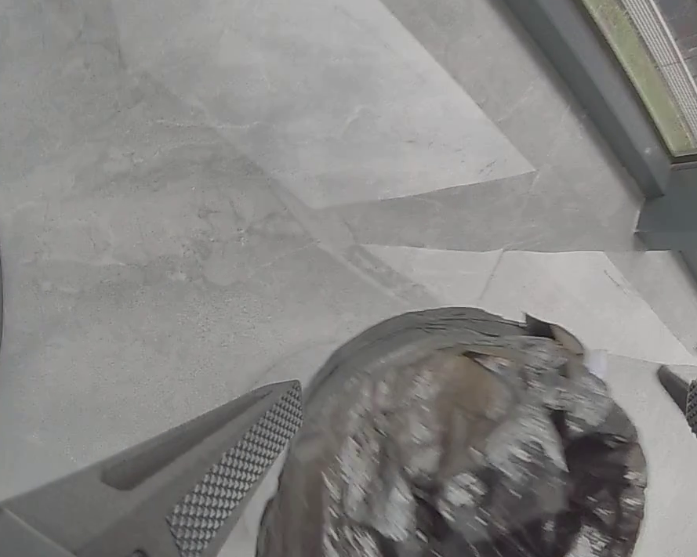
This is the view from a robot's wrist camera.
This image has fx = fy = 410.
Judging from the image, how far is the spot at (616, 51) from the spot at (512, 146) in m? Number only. 0.255
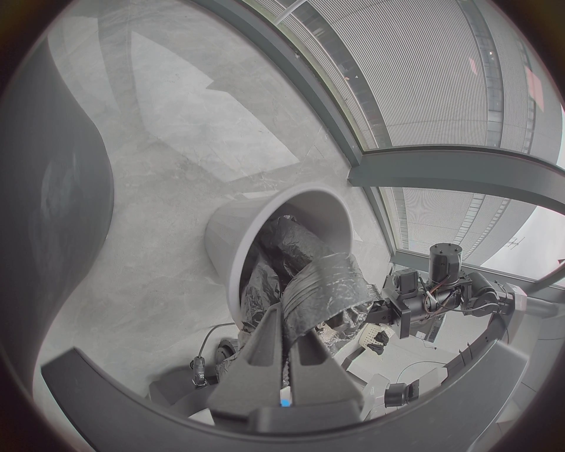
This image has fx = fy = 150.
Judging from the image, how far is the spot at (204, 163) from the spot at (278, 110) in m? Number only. 0.277
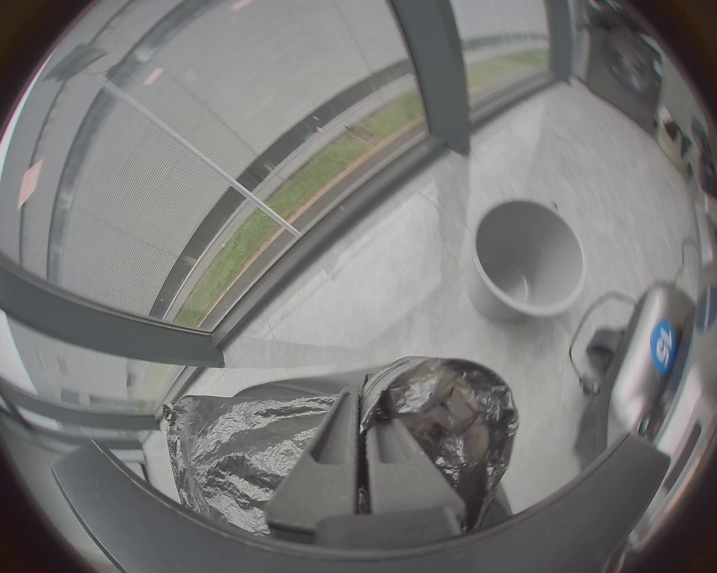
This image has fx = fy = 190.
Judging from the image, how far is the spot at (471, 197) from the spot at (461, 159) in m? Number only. 0.210
